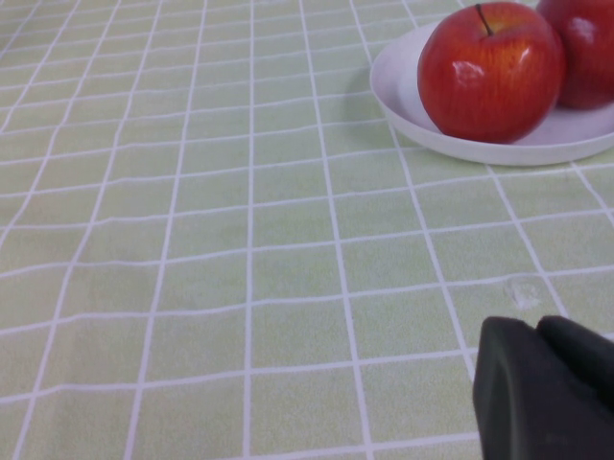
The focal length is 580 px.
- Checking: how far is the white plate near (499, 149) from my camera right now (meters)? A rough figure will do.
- I'd say 0.33 meters.
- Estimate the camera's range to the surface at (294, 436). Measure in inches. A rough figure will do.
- The surface at (294, 436) sits about 9 inches away.
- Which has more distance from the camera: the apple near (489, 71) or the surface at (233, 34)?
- The surface at (233, 34) sits farther back.
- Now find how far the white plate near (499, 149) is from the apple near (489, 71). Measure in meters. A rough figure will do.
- Roughly 0.05 meters.
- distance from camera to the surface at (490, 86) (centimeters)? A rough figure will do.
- The depth is 31 centimeters.
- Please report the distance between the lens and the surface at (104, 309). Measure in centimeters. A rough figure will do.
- About 30 centimeters from the camera.
